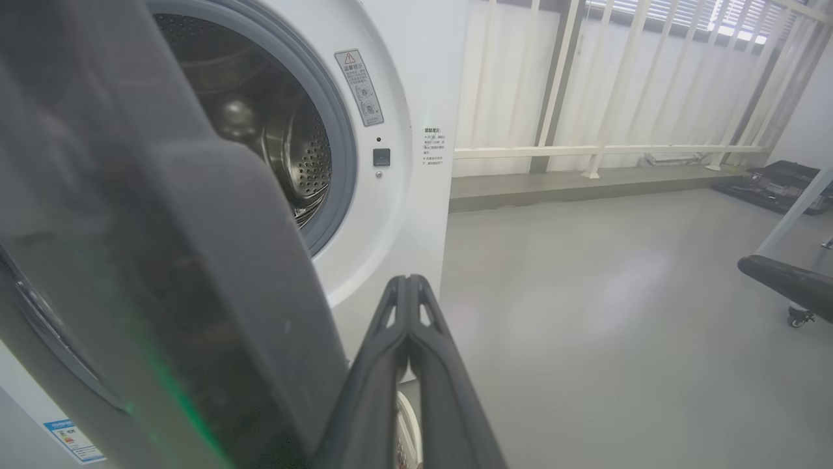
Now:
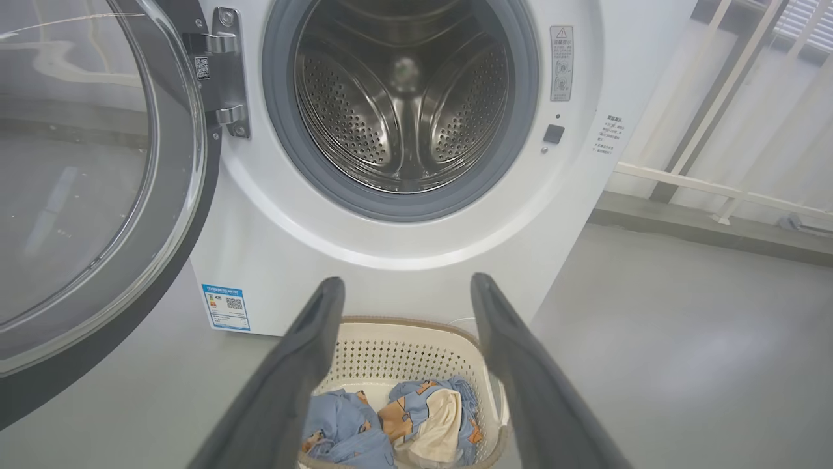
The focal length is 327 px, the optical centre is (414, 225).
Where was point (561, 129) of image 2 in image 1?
[387, 150]
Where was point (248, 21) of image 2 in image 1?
out of view
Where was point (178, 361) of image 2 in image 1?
out of view
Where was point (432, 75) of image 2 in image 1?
[267, 113]
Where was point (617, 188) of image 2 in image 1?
[499, 170]
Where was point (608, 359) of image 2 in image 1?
[521, 340]
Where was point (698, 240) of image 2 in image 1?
[578, 197]
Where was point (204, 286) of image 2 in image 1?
[48, 425]
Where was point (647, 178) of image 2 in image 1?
[520, 156]
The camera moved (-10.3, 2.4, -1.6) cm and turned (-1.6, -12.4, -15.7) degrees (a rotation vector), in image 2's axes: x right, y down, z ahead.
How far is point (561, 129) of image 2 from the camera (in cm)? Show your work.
In image 1: (387, 150)
Lens distortion: small
Corrected for the turn = (387, 150) rotated by (1.6, 12.4, 15.7) degrees = (480, 145)
Parallax in x = 480 - 561 = -81 px
Pixels from centre = 480 - 414 = 66 px
Depth = (focal length * move right - pixels from centre * move ahead) / parallax = (327 * (-10.3) - 66 * (-1.6)) / (-81) = (-3368.1 - (-105.6)) / (-81) = -3262.5 / (-81) = 40.3 cm
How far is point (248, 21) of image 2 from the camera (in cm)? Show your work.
In image 1: out of view, so can't triangulate
Estimated depth ≈ 32.3 cm
